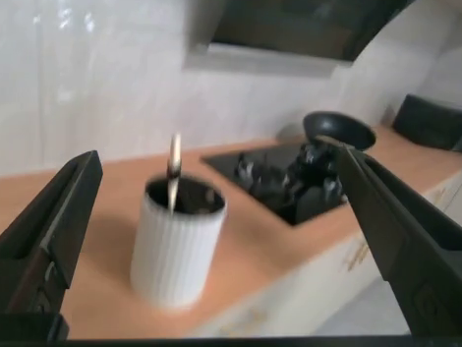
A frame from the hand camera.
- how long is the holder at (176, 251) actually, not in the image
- Maybe 22.9 cm.
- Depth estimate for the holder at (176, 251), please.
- The depth is 49.6 cm.
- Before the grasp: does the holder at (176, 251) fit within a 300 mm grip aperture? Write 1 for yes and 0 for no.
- 1
